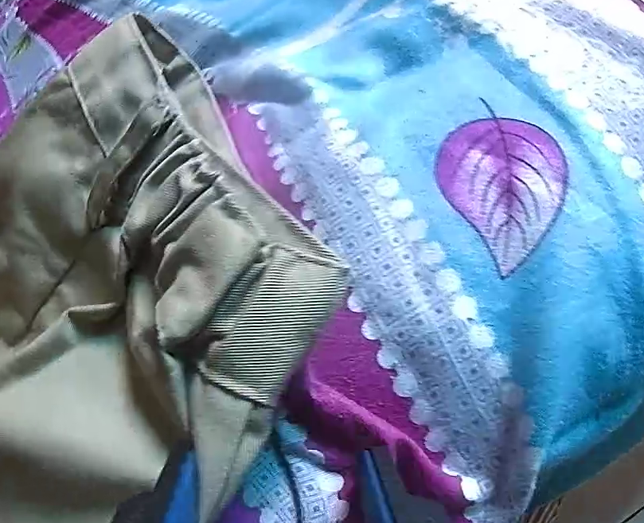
If I drew a straight line from pixel (388,215) to pixel (306,372), how long would it be? Answer in centimetres. A rough figure will do.
Answer: 5
depth from camera for pixel (403,83)
Answer in centimetres. A rough figure will do.
Answer: 16
Estimate how far pixel (642,384) lies from pixel (472,311) in the physical scene. Answer in centimetres. A rough figure will do.
Answer: 5
